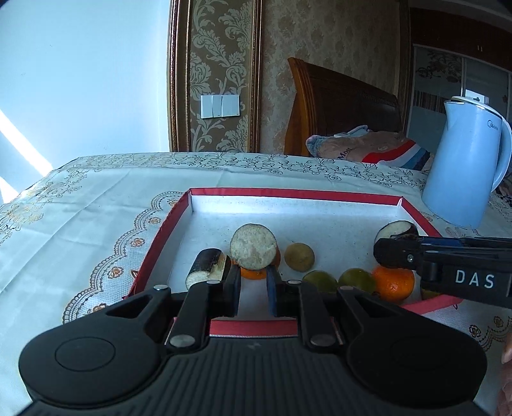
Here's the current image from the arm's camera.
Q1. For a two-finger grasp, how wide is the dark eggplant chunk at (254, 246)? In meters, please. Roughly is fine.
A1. 0.03 m

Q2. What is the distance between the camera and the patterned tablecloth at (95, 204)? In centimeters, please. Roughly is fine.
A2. 33 cm

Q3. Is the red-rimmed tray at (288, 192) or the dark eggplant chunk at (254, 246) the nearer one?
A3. the dark eggplant chunk

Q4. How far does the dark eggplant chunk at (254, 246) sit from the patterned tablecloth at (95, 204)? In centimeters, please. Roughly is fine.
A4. 31 cm

